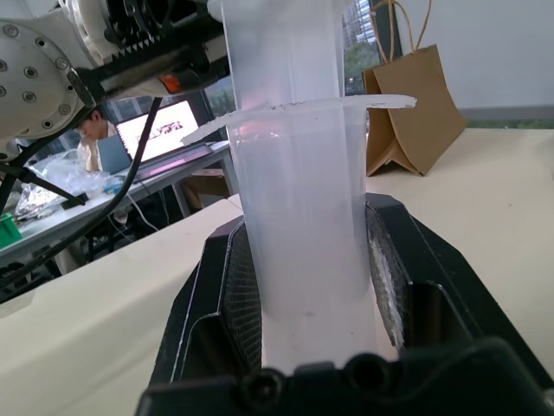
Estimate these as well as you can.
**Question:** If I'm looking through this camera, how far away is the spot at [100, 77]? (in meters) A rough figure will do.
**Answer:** 0.11 meters

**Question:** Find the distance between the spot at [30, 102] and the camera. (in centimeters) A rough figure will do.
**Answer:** 18 centimeters

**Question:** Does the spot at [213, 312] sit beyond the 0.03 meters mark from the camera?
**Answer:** yes

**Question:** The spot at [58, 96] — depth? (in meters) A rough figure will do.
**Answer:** 0.18 meters

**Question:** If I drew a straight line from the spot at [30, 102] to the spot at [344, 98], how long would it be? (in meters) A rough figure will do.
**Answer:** 0.18 meters

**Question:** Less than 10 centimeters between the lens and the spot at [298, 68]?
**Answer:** yes

